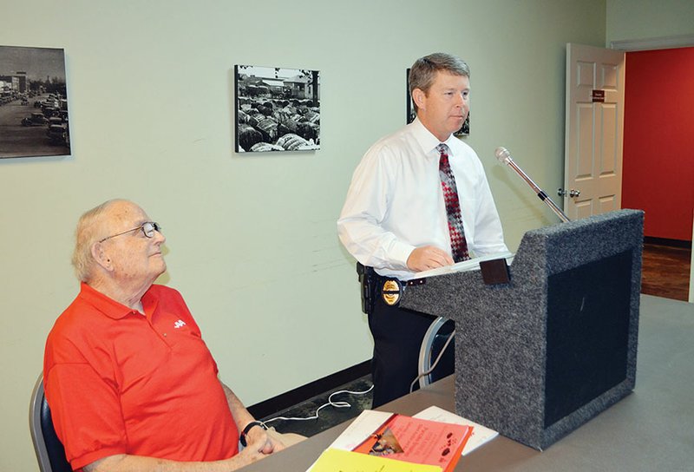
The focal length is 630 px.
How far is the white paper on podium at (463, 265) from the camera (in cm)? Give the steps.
Edge pixels: (414, 274), (514, 258)
Physical size ≈ 19.9 cm
Size in pixels = √((514 - 414)² + (274 - 258)²) = 101 px
Distance = focal length · physical size / size in pixels = 630 · 19.9 / 101 = 124.1 cm
